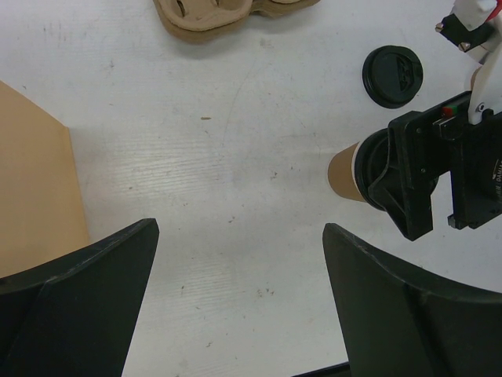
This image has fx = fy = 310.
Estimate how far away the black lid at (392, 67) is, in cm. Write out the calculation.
Actual size ≈ 8.6 cm
Edge pixels: (392, 45), (392, 107)
Size in pixels = 107 − 45 = 62 px
Distance = focal length × actual size / size in pixels = 310 × 8.6 / 62 = 43.0 cm
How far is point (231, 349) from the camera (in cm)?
38.5
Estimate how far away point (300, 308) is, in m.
0.41
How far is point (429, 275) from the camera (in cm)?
8.4
